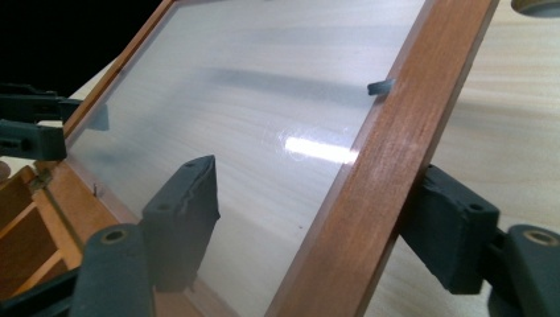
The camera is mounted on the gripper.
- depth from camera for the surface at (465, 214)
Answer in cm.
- 6.4 cm
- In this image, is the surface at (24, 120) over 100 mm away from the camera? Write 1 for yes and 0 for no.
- 1
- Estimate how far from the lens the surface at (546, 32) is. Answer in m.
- 0.174 m
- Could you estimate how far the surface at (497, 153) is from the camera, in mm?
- 139 mm
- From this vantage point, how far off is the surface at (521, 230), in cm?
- 6.2 cm
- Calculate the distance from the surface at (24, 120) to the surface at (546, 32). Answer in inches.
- 15.0 in
